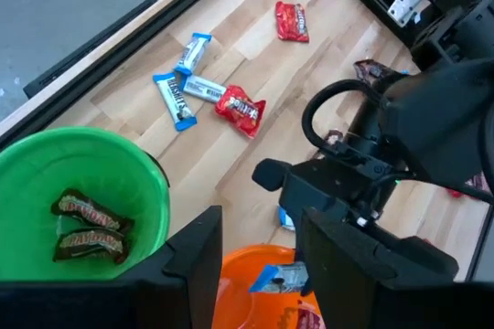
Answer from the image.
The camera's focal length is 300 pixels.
the red candy at (236, 108) side relative to gripper (left/right): left
TCP lateral offset to the green basket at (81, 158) (inches; use signs: + is right): -7
forward reach from the gripper tips to the green basket (inches): 8
lateral move to align with the brown candy at (75, 206) (inches; count right as positive): -8
